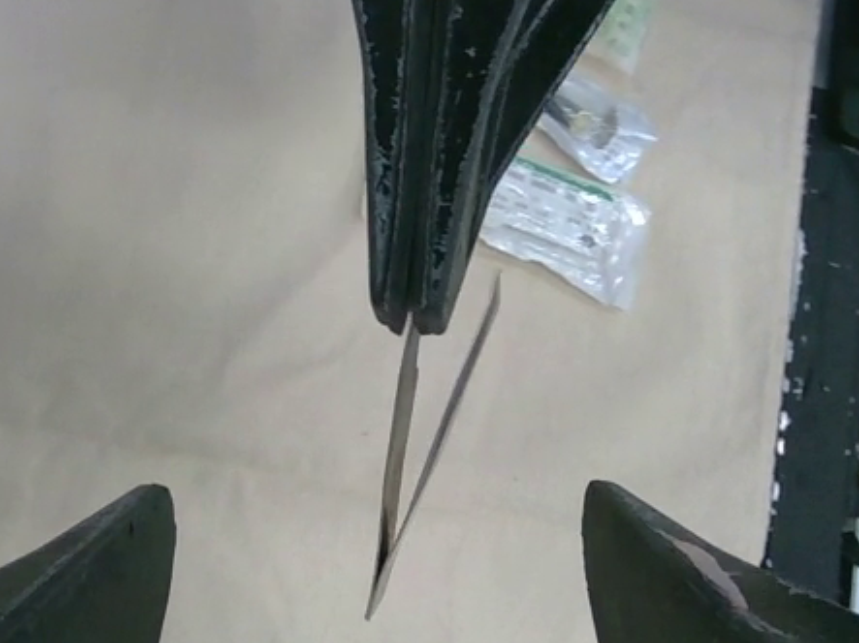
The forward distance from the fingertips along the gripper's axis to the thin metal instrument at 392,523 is 9 cm.
